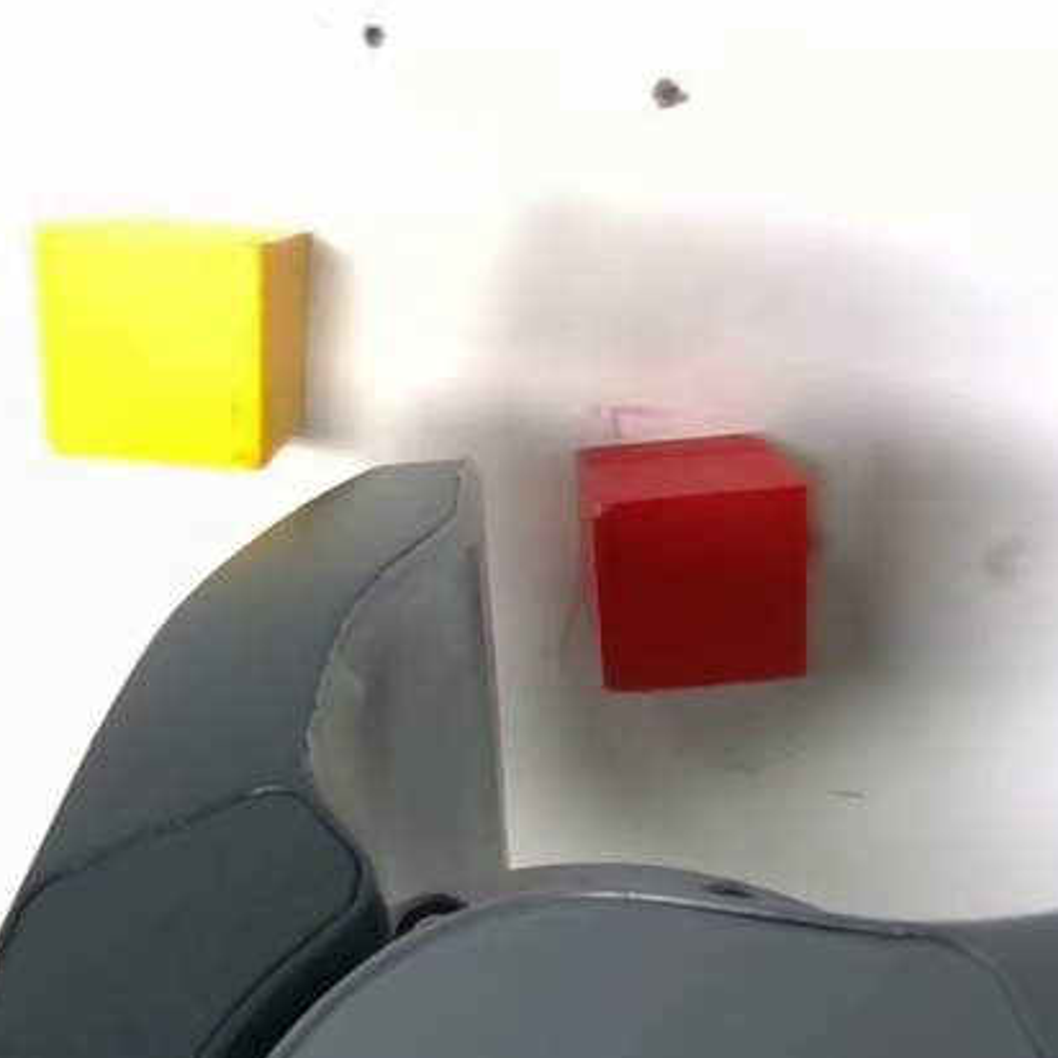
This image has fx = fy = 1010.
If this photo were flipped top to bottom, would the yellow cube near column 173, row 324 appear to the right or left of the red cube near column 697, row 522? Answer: left
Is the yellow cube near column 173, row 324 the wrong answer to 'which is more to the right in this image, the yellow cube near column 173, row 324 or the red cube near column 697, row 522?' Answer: yes
